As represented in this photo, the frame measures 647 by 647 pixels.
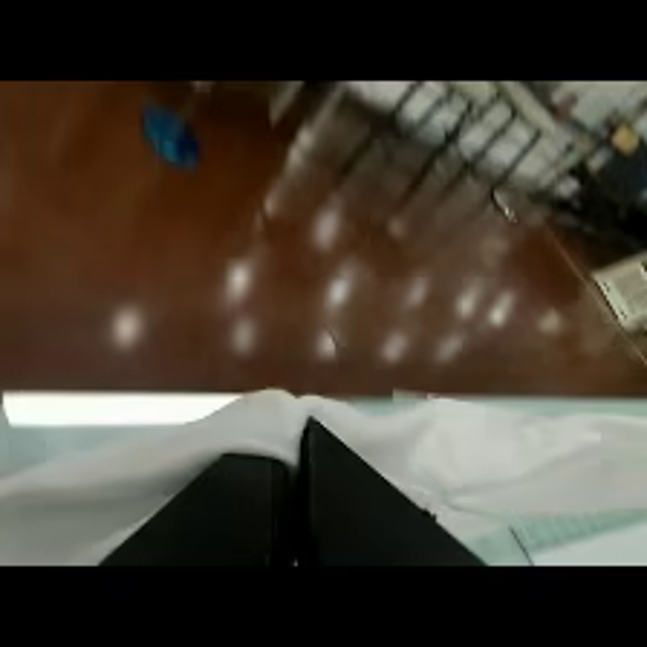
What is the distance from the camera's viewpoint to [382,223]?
1367 millimetres

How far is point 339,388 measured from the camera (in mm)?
950

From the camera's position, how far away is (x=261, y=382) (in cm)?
86.2
